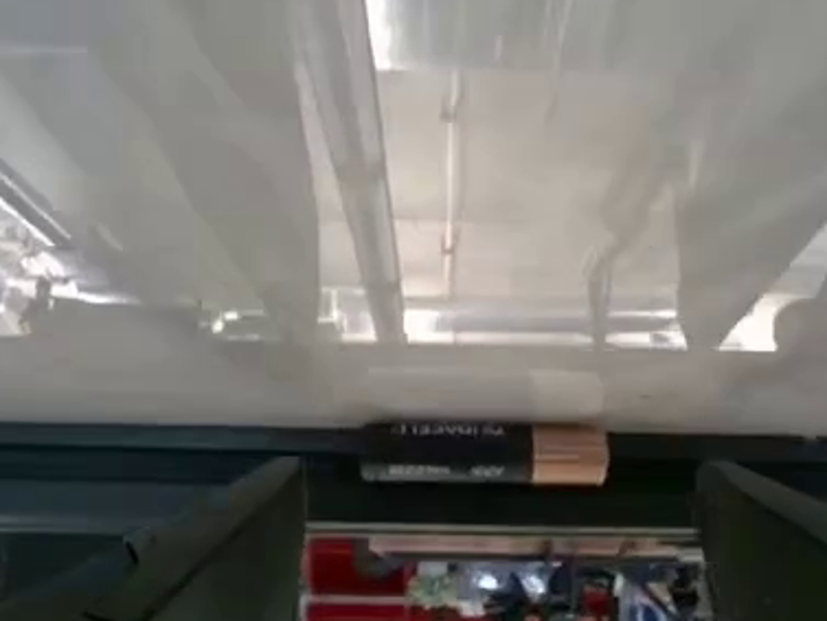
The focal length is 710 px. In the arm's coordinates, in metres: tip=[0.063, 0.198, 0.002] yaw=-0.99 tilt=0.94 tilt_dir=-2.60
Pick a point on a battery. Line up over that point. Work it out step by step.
Battery: at (417, 450)
Going straight down, the gripper lands at: (513, 406)
Offset right in the picture ≈ -0.015 m
Offset up in the picture ≈ -0.010 m
Picture right, in the arm's axes = (cos(yaw), sin(yaw)) = (cos(-0.99), sin(-0.99)) = (0.549, -0.836)
Picture up, in the arm's axes = (-sin(yaw), cos(yaw)) = (0.836, 0.549)
Move = offset right × picture right + offset up × picture up = -0.015 × (0.549, -0.836) + (-0.010) × (0.836, 0.549) = (-0.017, 0.007) m
New position = tip + move = (0.063, 0.198) + (-0.017, 0.007) = (0.046, 0.205) m
Distance to move = √((-0.017)² + 0.007²) = 0.018 m
Lined up already (within 0.02 m)? 0.018 < 0.02, so yes
